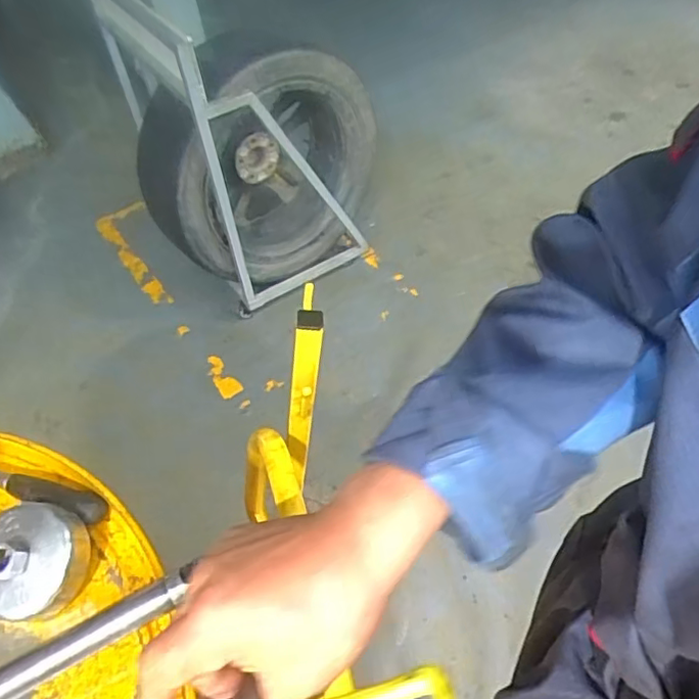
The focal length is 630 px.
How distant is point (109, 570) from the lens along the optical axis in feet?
1.48

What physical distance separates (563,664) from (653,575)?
10.8 centimetres

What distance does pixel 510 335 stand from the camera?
0.35 m

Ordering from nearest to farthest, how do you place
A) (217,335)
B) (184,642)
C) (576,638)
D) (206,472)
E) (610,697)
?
(184,642) → (610,697) → (576,638) → (206,472) → (217,335)

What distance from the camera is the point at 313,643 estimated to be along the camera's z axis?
0.911 feet

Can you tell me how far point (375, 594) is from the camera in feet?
0.94

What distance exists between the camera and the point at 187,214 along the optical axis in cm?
151.9

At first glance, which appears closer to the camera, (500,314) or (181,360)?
(500,314)

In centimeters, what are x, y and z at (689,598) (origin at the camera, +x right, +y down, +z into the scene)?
(12.9, 9.5, 23.9)

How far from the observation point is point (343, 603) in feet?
0.93

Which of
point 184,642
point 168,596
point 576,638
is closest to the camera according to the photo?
point 184,642

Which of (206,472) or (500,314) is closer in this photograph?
(500,314)

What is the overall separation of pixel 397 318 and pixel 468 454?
147.9 cm

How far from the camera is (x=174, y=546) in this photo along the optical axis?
1.52 metres

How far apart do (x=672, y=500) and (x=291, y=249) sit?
1582 millimetres

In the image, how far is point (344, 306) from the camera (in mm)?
1767

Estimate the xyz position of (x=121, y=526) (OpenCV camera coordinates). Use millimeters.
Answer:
(-171, 133, 471)

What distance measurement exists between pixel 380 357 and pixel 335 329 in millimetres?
144

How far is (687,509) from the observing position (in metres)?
0.24

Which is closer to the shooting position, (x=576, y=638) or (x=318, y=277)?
(x=576, y=638)

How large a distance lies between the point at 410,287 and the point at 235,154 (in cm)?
59.9

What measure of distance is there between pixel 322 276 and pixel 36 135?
116.1cm

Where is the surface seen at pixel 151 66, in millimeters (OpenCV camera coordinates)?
(-460, -657, 1465)
